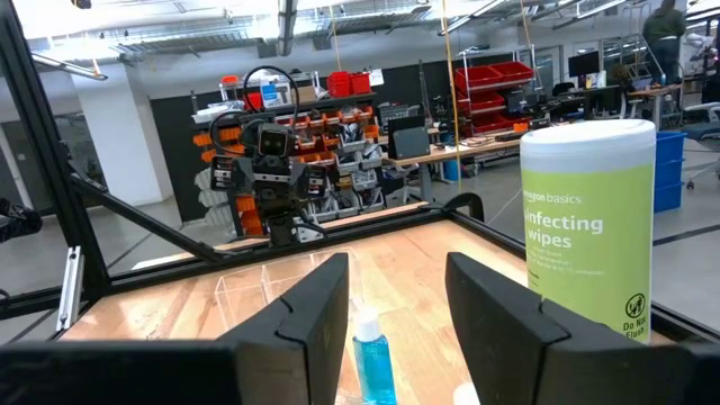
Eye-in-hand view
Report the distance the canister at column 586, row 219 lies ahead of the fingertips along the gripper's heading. roughly 0.181 m
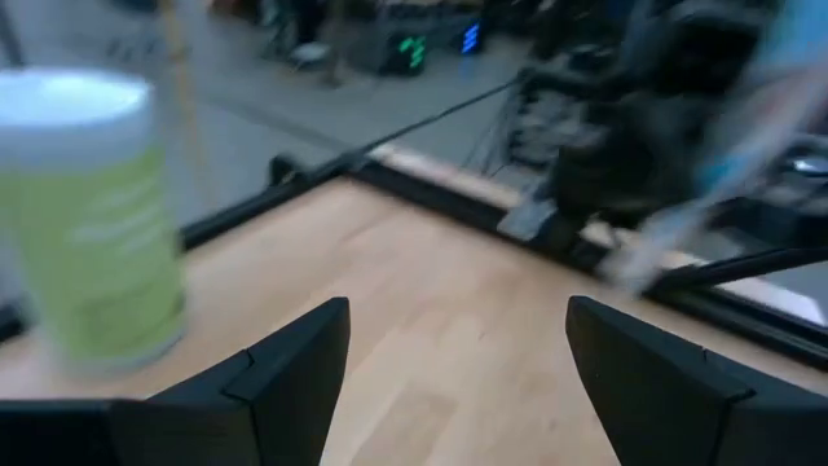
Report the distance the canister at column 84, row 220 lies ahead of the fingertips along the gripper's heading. roughly 0.154 m
